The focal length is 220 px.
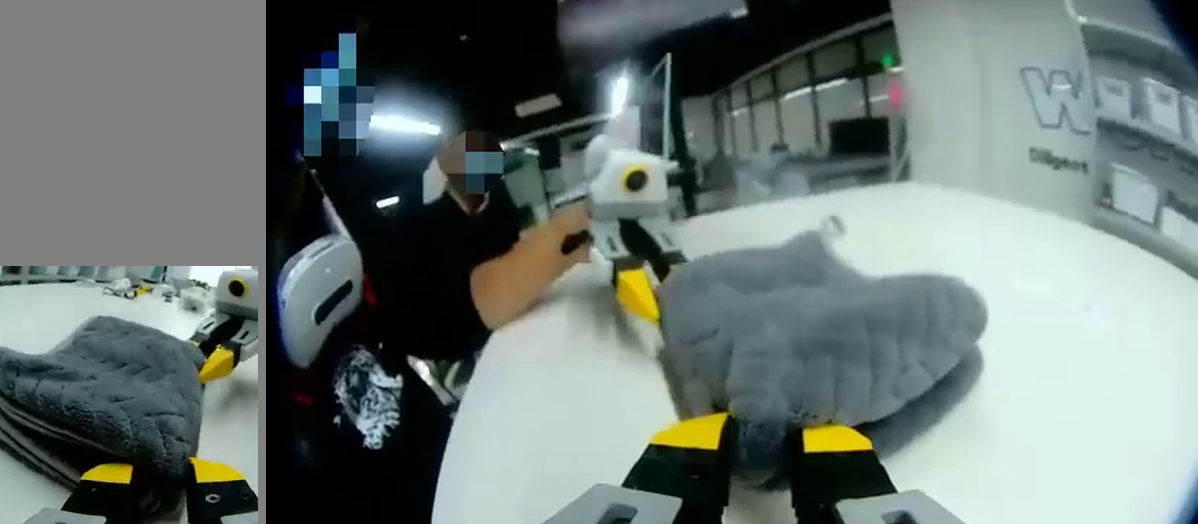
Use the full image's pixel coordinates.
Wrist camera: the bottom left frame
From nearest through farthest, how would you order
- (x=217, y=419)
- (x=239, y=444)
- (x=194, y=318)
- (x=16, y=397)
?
(x=16, y=397)
(x=239, y=444)
(x=217, y=419)
(x=194, y=318)

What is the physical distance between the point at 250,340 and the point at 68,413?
21.3 cm

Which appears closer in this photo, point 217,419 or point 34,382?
point 34,382

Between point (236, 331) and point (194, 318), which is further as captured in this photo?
point (194, 318)

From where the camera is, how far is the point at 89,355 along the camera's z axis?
0.591 feet

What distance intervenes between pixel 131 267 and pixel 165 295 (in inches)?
175.45

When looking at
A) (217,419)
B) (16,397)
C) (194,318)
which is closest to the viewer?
(16,397)

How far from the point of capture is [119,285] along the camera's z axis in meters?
1.079

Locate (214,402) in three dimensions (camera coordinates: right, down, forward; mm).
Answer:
(109, 11, 270)

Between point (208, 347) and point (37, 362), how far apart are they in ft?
0.656

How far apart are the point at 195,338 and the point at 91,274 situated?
3.666 metres

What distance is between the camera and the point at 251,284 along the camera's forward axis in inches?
8.65

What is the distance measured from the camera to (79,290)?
1.045 m

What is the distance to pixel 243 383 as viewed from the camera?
342 millimetres

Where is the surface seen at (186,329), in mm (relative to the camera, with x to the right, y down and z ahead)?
(175, -201, 646)

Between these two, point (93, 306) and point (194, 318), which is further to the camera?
point (194, 318)

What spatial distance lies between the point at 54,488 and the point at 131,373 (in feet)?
0.321

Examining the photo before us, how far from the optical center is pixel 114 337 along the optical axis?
0.653 feet

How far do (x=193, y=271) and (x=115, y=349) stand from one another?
5.771m

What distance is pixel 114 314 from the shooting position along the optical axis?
0.628 metres

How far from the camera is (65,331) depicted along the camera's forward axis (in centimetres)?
41.7

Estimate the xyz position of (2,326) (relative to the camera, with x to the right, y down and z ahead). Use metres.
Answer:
(-0.260, -0.126, 0.382)

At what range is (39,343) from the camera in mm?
336
